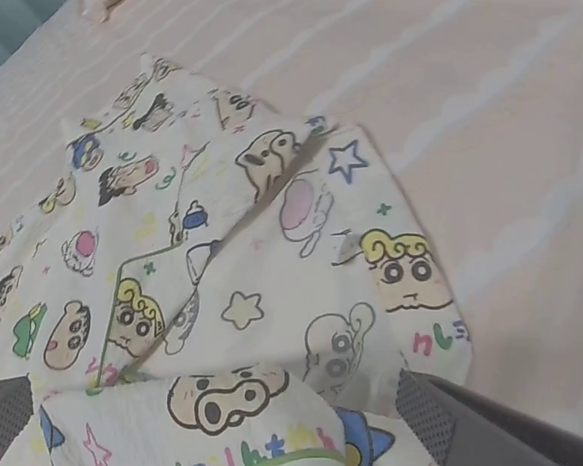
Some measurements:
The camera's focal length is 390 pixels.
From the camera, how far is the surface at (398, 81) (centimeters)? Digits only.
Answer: 24.2
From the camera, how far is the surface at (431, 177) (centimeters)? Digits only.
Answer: 20.3
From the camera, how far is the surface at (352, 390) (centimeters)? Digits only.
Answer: 16.7
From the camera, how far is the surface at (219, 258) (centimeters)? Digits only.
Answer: 22.6
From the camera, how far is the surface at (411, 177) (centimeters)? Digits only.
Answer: 20.8
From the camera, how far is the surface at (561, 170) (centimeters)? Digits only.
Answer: 17.3
